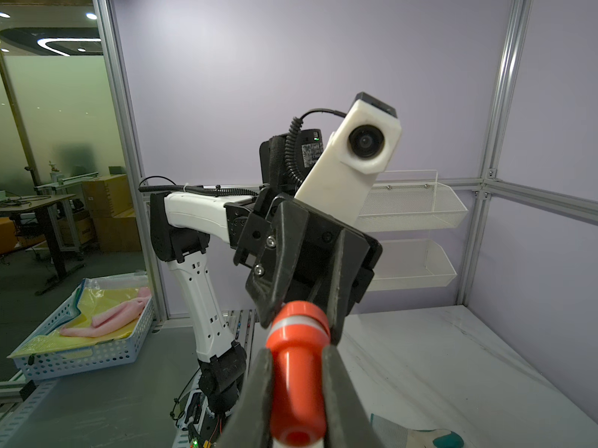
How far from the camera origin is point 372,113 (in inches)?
5.69

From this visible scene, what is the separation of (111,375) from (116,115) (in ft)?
2.015

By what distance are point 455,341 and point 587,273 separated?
0.325 metres

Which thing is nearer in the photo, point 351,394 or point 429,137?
point 351,394

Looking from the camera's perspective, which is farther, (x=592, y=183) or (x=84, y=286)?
(x=84, y=286)

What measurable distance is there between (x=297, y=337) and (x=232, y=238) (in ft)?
0.819

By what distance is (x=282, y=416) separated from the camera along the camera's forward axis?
0.214 ft

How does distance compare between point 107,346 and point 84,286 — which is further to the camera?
point 84,286

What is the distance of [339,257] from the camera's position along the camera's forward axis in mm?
147

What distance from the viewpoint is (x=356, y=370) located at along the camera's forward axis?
64.1 cm

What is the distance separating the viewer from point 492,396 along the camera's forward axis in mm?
571

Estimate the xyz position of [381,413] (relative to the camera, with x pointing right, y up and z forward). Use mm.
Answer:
(174, -373, 543)

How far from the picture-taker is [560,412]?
538 millimetres

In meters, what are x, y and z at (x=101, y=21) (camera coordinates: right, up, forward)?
(-0.455, 0.436, 0.561)

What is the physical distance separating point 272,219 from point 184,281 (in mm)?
374

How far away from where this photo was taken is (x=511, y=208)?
702 mm

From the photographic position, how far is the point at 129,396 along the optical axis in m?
0.583

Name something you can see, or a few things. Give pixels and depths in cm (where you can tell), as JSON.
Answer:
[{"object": "narrow orange handle", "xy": [297, 388], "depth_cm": 7.6}, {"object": "thin white band", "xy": [298, 322]}]
